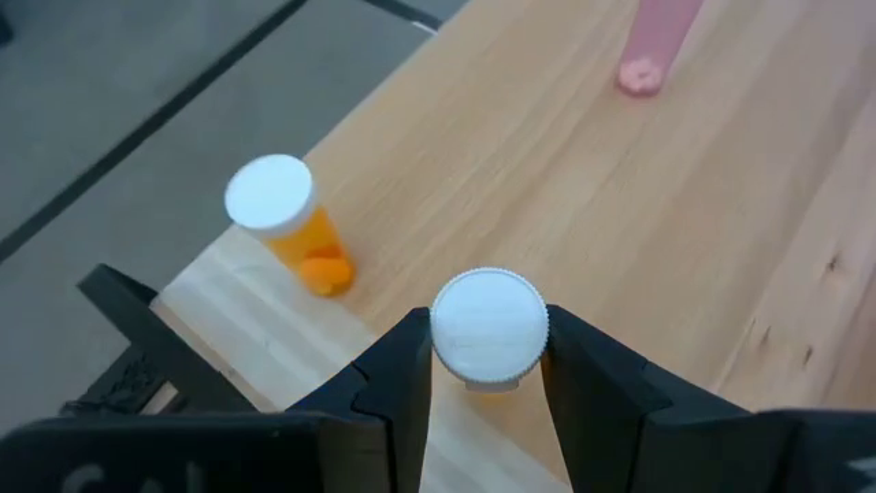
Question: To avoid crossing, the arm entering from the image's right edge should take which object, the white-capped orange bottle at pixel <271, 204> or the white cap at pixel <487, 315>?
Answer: the white cap

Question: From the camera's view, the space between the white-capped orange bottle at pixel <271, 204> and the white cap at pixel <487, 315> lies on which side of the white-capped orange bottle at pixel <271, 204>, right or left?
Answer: right

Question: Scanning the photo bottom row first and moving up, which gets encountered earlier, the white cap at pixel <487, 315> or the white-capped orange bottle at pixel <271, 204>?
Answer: the white cap

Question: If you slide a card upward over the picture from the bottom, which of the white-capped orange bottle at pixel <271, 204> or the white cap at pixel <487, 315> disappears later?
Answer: the white-capped orange bottle

